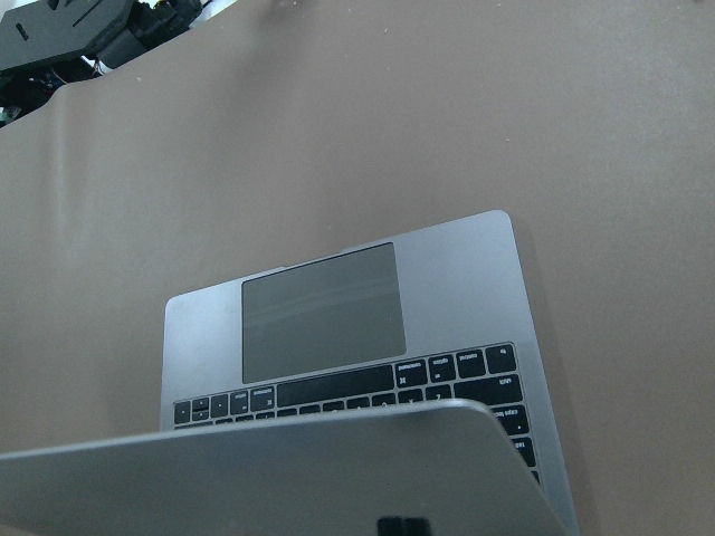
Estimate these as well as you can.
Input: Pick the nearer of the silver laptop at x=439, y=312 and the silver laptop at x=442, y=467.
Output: I'd say the silver laptop at x=442, y=467.
